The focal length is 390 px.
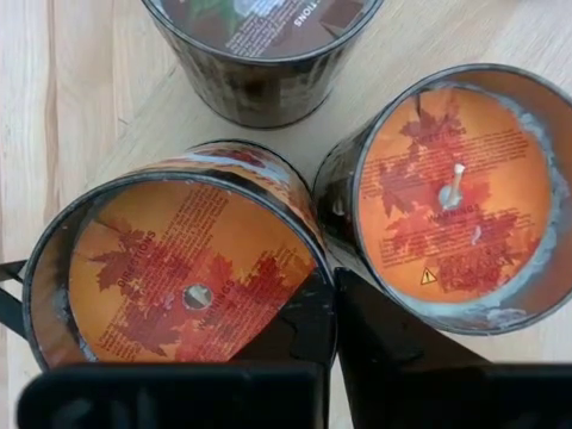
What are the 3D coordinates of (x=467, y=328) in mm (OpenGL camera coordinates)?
(51, -32, -106)

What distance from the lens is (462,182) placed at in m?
0.124

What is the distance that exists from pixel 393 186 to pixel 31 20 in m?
0.353

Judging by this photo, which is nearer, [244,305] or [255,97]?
[244,305]

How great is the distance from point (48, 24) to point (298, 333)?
373 millimetres

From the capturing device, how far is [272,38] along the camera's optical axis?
0.108 metres

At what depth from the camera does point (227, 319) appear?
0.118m

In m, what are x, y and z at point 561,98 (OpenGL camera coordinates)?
(0.077, 0.032, -0.106)

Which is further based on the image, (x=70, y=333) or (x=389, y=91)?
(x=389, y=91)

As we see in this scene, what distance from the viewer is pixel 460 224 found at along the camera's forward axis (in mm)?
125

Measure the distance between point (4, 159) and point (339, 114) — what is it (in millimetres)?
294

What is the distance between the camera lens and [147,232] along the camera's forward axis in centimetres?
11.4

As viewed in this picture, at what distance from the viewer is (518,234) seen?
0.411ft

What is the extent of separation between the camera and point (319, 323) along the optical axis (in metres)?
0.071

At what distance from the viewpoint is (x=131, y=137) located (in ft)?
0.617

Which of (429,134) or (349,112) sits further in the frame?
(349,112)

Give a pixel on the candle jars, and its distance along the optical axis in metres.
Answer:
(194, 297), 0.117 metres

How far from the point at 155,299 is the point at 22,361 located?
298mm
